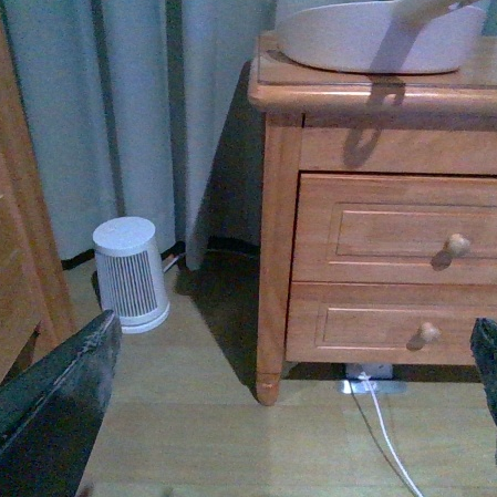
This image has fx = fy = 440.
Ignoring sideways offset, the dustpan at column 381, row 34 is ahead of the fingertips along the approach axis by 38.4 centimetres.
On the wrist cam picture, the dustpan at column 381, row 34 is away from where the fingers aim, vertically, by 2.7 centimetres up.
Compared with the jaws, the dustpan at column 381, row 34 is off to the right.
